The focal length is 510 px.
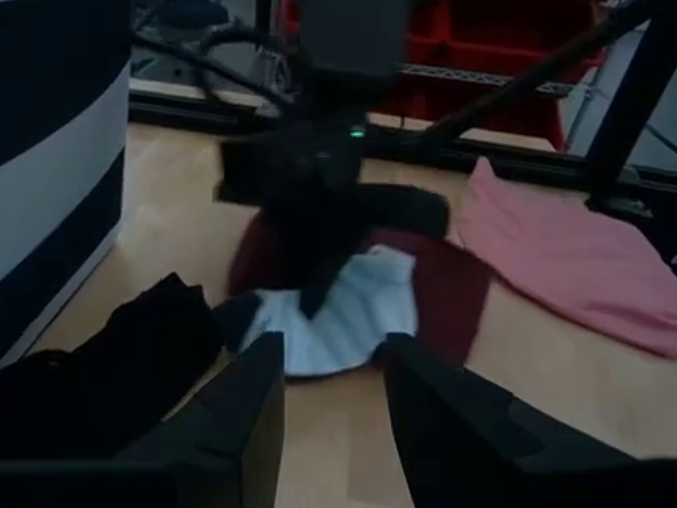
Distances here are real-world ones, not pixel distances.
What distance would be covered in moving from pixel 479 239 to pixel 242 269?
0.248 m

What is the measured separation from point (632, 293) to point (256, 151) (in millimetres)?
356

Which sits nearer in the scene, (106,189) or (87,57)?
(87,57)

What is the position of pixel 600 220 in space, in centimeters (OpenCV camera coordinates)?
(28.6, -3.6, 58.6)

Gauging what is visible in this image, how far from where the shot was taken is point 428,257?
0.361 metres

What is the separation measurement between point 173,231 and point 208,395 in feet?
1.295

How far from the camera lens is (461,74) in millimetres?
1857

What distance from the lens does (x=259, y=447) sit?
0.070 metres

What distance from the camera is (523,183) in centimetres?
65.7

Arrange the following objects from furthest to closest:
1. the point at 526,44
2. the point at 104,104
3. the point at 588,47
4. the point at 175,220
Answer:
the point at 526,44, the point at 588,47, the point at 175,220, the point at 104,104

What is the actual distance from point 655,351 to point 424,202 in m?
0.246

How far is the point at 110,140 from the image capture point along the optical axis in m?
0.335

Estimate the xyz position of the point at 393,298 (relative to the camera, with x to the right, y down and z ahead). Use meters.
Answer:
(0.035, 0.029, 0.332)

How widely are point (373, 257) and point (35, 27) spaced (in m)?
0.228

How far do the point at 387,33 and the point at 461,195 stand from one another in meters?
0.345

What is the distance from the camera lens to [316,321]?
1.092ft

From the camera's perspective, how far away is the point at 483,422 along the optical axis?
0.069 m

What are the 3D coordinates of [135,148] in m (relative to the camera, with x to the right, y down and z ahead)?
(-0.235, -0.122, 0.573)

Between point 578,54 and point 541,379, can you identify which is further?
point 578,54

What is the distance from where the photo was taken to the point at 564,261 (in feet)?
1.663

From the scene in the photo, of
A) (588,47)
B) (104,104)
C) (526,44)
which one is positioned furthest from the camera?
(526,44)

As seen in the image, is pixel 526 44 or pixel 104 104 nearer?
pixel 104 104

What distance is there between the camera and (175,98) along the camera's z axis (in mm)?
697
